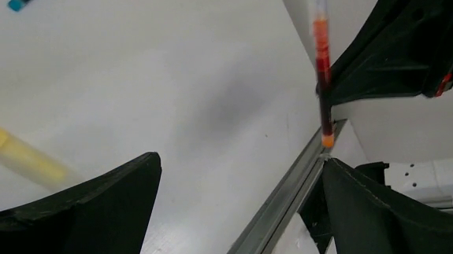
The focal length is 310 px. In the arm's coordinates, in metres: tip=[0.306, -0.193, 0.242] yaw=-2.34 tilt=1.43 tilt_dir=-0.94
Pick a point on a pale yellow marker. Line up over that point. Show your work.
Pale yellow marker: pixel (27, 161)
Going straight down, the gripper lands at: (63, 217)
Gap right in the image ~ -0.045 m
Gap up in the image ~ 0.039 m
Image right, in the arm's axes = (cos(yaw), sin(yaw)) = (cos(-2.34), sin(-2.34)) = (-0.696, -0.718)
Image up, in the arm's axes = (-sin(yaw), cos(yaw)) = (0.718, -0.696)
Move = gap right * image right + gap up * image up = -0.045 * (-0.696, -0.718) + 0.039 * (0.718, -0.696) = (0.059, 0.005) m
New position = tip + move = (0.306, -0.193) + (0.059, 0.005) = (0.365, -0.188) m
Distance to move = sqrt(0.059**2 + 0.005**2) = 0.059 m
Lined up before moving (within 0.02 m)? 0.059 >= 0.02, so no
